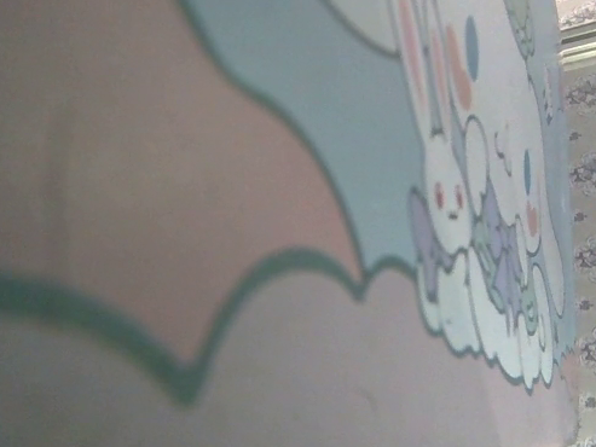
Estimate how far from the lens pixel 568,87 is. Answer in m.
approximately 0.684 meters
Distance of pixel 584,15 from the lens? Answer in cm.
approximately 65.5 centimeters
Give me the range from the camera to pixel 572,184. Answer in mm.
approximately 640 millimeters
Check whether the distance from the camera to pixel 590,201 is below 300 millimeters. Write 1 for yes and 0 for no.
0
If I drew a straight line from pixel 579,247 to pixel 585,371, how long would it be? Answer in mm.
approximately 154 millimeters
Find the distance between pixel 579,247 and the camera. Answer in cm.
approximately 61.1 centimeters
